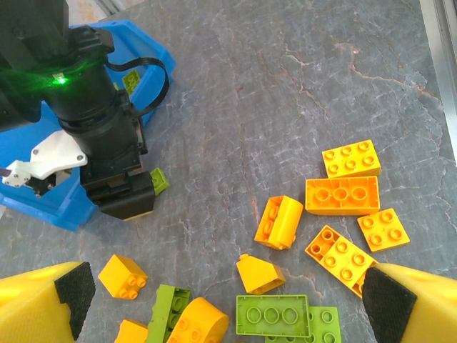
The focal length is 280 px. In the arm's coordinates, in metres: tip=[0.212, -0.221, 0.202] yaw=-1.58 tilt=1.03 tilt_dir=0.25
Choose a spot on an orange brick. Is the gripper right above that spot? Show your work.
Orange brick: pixel (383, 230)
Spot straight below the gripper: (314, 310)
Error right in the image ≈ 0.067 m
Error up in the image ≈ 0.061 m
Image right, in the arm's axes = (cos(yaw), sin(yaw)) = (cos(-1.58), sin(-1.58)) = (-0.009, -1.000)
Image up, in the arm's axes = (-sin(yaw), cos(yaw)) = (1.000, -0.009)
Move = error right × image right + error up × image up = 0.067 × (-0.009, -1.000) + 0.061 × (1.000, -0.009) = (0.060, -0.068) m
Goal = tip + move = (0.212, -0.221) + (0.060, -0.068) = (0.272, -0.289) m
Distance to move = √(0.060² + (-0.068)²) = 0.091 m
Lined up (within 0.02 m)? 0.091 ≥ 0.02, so no
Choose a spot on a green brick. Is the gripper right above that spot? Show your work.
Green brick: pixel (280, 316)
Spot straight below the gripper: (314, 310)
Error right in the image ≈ -0.029 m
Error up in the image ≈ -0.004 m
Image right, in the arm's axes = (cos(yaw), sin(yaw)) = (cos(-1.58), sin(-1.58)) = (-0.009, -1.000)
Image up, in the arm's axes = (-sin(yaw), cos(yaw)) = (1.000, -0.009)
Move = error right × image right + error up × image up = -0.029 × (-0.009, -1.000) + (-0.004) × (1.000, -0.009) = (-0.004, 0.029) m
Goal = tip + move = (0.212, -0.221) + (-0.004, 0.029) = (0.208, -0.192) m
Distance to move = √((-0.004)² + 0.029²) = 0.029 m
Lined up (within 0.02 m)? 0.029 ≥ 0.02, so no
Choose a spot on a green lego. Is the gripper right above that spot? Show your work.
Green lego: pixel (159, 180)
Spot straight below the gripper: (314, 310)
Error right in the image ≈ -0.184 m
Error up in the image ≈ 0.166 m
Image right, in the arm's axes = (cos(yaw), sin(yaw)) = (cos(-1.58), sin(-1.58)) = (-0.009, -1.000)
Image up, in the arm's axes = (-sin(yaw), cos(yaw)) = (1.000, -0.009)
Move = error right × image right + error up × image up = -0.184 × (-0.009, -1.000) + 0.166 × (1.000, -0.009) = (0.168, 0.183) m
Goal = tip + move = (0.212, -0.221) + (0.168, 0.183) = (0.380, -0.038) m
Distance to move = √(0.168² + 0.183²) = 0.248 m
Lined up (within 0.02 m)? 0.248 ≥ 0.02, so no
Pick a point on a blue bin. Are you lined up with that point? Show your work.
Blue bin: pixel (66, 207)
Spot straight below the gripper: (314, 310)
Error right in the image ≈ -0.294 m
Error up in the image ≈ 0.127 m
Image right, in the arm's axes = (cos(yaw), sin(yaw)) = (cos(-1.58), sin(-1.58)) = (-0.009, -1.000)
Image up, in the arm's axes = (-sin(yaw), cos(yaw)) = (1.000, -0.009)
Move = error right × image right + error up × image up = -0.294 × (-0.009, -1.000) + 0.127 × (1.000, -0.009) = (0.130, 0.293) m
Goal = tip + move = (0.212, -0.221) + (0.130, 0.293) = (0.342, 0.072) m
Distance to move = √(0.130² + 0.293²) = 0.321 m
Lined up (within 0.02 m)? 0.321 ≥ 0.02, so no
